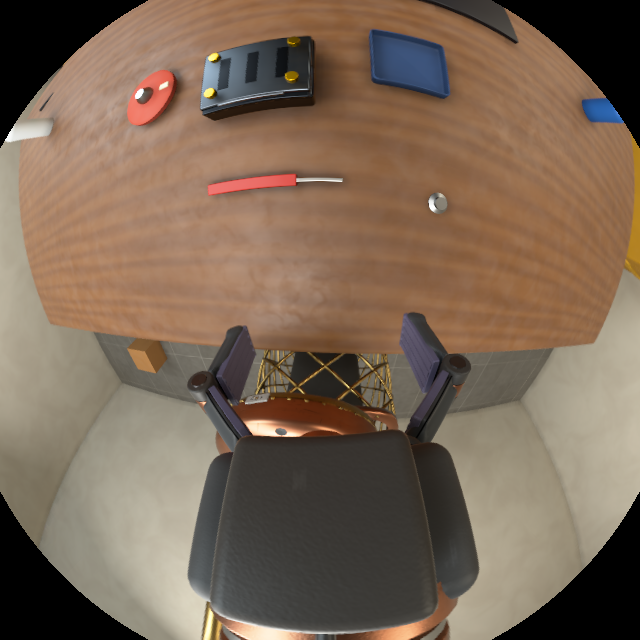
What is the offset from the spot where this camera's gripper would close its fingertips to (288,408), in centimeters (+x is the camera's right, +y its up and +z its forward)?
(-5.4, -13.2, 19.1)

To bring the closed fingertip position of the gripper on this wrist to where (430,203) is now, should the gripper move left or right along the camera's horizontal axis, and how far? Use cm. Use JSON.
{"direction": "right", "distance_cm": 16.4}

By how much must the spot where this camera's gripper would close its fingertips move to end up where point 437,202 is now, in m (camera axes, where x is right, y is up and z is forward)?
(0.170, 0.183, 0.123)

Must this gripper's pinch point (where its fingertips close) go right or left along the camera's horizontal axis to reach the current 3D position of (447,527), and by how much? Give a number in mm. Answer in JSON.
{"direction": "right", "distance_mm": 25}

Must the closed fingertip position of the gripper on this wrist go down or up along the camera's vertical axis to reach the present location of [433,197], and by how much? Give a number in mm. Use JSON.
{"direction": "up", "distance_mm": 194}

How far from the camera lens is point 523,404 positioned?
1731mm

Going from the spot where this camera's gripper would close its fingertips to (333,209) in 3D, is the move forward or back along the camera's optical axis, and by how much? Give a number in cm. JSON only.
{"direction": "forward", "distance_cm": 15.6}

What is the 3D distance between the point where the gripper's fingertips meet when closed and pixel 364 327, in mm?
272

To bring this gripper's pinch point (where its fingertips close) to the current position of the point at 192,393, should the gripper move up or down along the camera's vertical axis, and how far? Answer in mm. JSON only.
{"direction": "down", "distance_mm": 25}

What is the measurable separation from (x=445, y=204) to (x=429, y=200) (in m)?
0.026

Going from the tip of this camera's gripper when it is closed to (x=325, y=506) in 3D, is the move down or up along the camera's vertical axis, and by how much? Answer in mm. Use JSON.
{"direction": "down", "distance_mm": 17}

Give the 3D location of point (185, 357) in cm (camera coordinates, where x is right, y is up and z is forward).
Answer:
(-113.7, -31.7, 159.2)

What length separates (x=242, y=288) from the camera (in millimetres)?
366

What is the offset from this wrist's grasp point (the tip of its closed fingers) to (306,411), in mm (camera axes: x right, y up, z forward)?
(-25, -136, 190)

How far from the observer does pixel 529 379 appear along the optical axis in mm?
1617

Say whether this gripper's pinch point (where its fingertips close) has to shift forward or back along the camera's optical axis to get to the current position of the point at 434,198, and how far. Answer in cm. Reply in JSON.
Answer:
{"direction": "forward", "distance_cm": 12.7}

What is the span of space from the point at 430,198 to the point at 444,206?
0.024 metres

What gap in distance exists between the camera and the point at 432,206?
0.890ft

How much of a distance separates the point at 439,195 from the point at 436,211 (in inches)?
1.05

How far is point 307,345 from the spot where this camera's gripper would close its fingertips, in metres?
0.293
